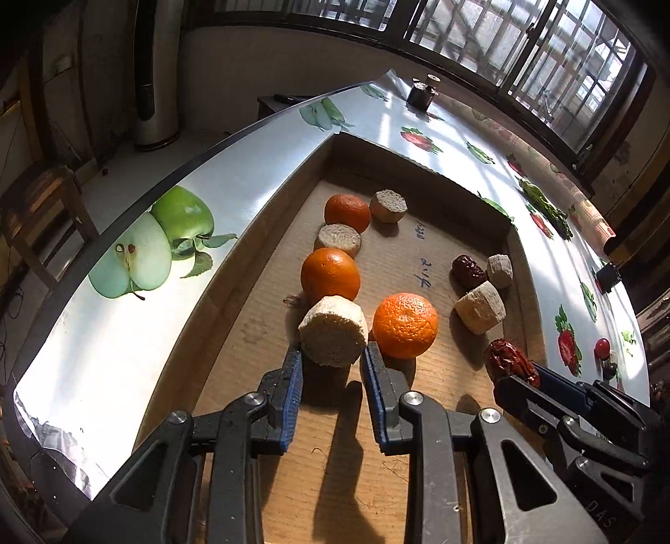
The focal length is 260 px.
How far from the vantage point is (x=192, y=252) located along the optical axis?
5.57 inches

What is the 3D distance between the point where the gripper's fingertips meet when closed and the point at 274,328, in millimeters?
33

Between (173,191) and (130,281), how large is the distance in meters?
0.07

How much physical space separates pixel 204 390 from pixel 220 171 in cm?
14.8

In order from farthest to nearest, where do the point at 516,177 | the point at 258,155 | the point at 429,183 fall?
the point at 516,177 → the point at 429,183 → the point at 258,155

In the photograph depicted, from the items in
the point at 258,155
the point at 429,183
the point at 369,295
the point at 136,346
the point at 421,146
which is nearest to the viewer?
the point at 136,346

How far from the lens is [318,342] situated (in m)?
0.11

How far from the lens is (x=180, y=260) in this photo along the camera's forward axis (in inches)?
5.32

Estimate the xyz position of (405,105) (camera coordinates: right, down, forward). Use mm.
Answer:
(163, -401, 469)

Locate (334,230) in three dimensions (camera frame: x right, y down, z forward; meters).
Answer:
(0.001, -0.032, 0.156)

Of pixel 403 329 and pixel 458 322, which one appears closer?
pixel 403 329

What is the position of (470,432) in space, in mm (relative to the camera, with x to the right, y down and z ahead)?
(43, 48, 63)

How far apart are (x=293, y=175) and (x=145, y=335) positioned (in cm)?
13.0

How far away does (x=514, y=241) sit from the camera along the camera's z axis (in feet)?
0.68

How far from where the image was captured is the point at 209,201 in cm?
15.7

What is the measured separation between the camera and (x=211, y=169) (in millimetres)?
160

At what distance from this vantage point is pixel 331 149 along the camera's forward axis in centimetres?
21.1

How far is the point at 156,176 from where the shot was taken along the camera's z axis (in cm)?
115.4

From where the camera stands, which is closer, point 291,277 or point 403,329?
point 403,329

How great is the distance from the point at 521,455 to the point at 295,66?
60.53 inches

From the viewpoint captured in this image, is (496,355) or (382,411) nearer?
(382,411)

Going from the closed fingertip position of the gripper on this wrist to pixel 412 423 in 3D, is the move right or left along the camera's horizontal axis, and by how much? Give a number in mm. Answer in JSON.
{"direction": "right", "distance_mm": 25}

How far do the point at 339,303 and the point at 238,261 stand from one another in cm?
5.2

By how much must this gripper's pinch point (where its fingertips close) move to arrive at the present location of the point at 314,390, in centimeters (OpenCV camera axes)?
(-0.9, 2.0, -0.9)

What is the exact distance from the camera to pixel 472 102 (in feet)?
2.85

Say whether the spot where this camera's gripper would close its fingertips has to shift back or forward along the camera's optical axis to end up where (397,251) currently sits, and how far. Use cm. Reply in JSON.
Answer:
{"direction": "forward", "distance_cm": 5.8}
